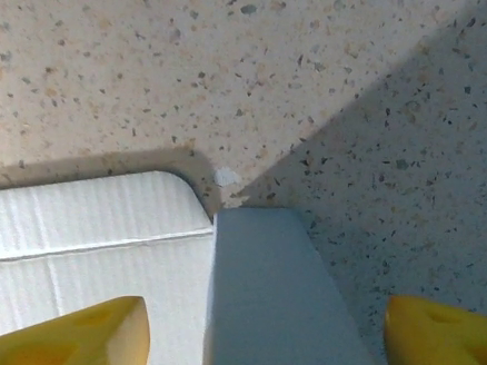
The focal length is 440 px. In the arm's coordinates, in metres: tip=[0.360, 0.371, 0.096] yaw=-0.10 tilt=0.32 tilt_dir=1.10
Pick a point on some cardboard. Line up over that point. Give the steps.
Cardboard: at (2, 262)
Where the gripper would land: (266, 317)
Offset right in the image: about -0.094 m
Offset up in the image: about -0.018 m, ignoring height (the point only appears above the landing spot because of the viewpoint)
Image right, in the arm's axes = (cos(yaw), sin(yaw)) = (cos(-0.10), sin(-0.10)) = (0.995, -0.100)
Image up, in the arm's axes = (-sin(yaw), cos(yaw)) = (0.100, 0.995)
Move = offset right * image right + offset up * image up = -0.094 * (0.995, -0.100) + (-0.018) * (0.100, 0.995) = (-0.095, -0.009) m
Target = tip + move = (0.360, 0.371) + (-0.095, -0.009) = (0.265, 0.362) m
Distance to move = sqrt((-0.095)^2 + (-0.009)^2) = 0.095 m
Lined up before moving (within 0.02 m)? 0.095 >= 0.02, so no
